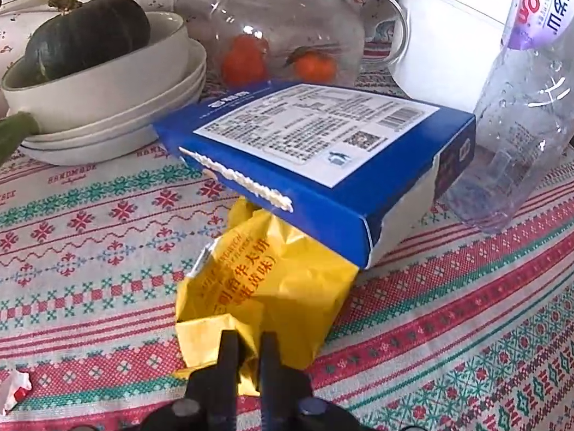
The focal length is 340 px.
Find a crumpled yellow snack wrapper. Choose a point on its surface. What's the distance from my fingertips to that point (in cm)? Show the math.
Where the fingertips would meet: pixel (247, 345), depth ≈ 13.1 cm
Crumpled yellow snack wrapper: pixel (268, 290), depth ≈ 13.7 cm
Ahead = object depth - fingertip depth = 13.7 - 13.1 = 0.6 cm
Right of the fingertips ≈ 0.9 cm
Down from the fingertips ≈ -2.2 cm
Straight-line distance = √(ahead² + right² + down²) = √(0.6² + 0.9² + (-2.2)²) = 2.5 cm
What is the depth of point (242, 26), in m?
0.218
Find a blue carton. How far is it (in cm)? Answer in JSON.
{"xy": [318, 144], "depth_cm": 11.9}
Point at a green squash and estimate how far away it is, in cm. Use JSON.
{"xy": [87, 35], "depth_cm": 16.8}
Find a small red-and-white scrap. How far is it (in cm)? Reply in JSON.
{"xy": [15, 389], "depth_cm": 12.8}
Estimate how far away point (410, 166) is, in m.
0.097
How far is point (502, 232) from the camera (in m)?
0.189
